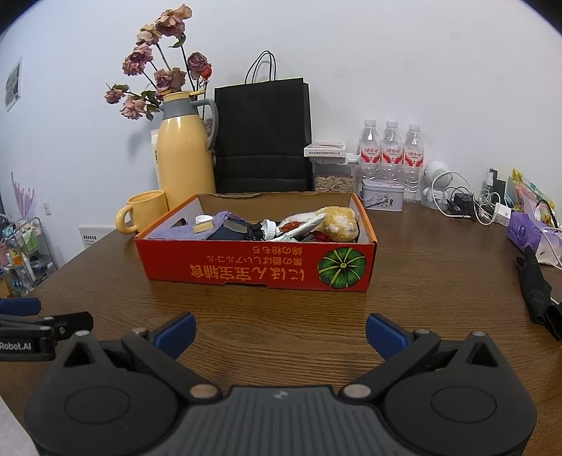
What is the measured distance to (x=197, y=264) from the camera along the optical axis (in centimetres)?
33.5

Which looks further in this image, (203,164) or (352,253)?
(203,164)

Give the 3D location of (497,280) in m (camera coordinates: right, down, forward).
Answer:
(0.355, 0.046, 0.318)

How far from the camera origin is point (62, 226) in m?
1.160

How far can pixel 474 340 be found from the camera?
0.232ft

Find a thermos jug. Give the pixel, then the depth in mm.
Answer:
[184,154], 544 mm

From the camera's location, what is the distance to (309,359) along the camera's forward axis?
0.236 meters

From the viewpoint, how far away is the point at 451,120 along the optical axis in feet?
1.851

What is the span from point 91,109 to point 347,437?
1.317 metres

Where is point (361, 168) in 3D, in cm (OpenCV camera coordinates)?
(21.6, -22.9, 66.0)

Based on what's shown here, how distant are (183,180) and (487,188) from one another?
0.844 m

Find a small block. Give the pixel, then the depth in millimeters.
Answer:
[203, 227], 389 millimeters

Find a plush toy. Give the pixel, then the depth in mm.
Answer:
(339, 218), 378 mm

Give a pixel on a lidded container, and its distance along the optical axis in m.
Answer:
[332, 172], 0.613 m

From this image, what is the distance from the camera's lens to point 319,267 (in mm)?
309

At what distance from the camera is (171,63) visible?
65.8 centimetres

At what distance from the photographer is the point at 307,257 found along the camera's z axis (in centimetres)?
30.4

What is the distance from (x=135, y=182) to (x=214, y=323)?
885 millimetres

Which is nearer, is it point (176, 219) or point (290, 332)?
point (290, 332)

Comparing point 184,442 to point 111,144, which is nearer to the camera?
point 184,442

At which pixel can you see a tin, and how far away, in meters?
(381,196), 0.599 meters

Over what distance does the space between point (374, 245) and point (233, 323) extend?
7.23 inches

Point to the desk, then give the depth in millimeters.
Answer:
[281,305], 310 millimeters
